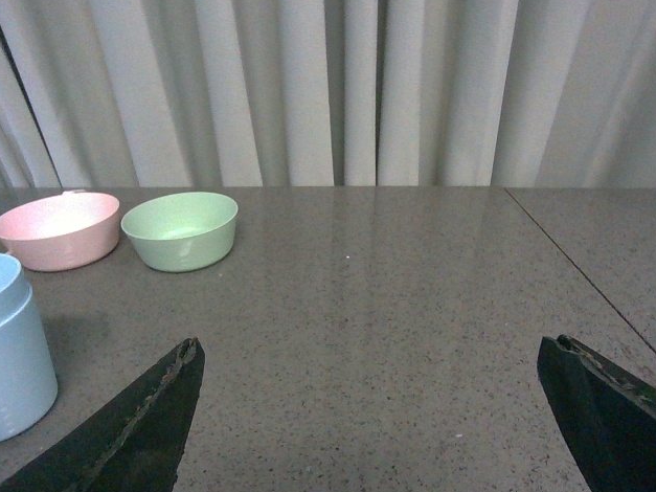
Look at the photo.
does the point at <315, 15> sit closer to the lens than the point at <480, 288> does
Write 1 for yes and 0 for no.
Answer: 0
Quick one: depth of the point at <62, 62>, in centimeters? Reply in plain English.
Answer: In camera coordinates, the point at <62, 62> has a depth of 57 cm.
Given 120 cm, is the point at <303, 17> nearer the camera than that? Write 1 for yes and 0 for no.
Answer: 1
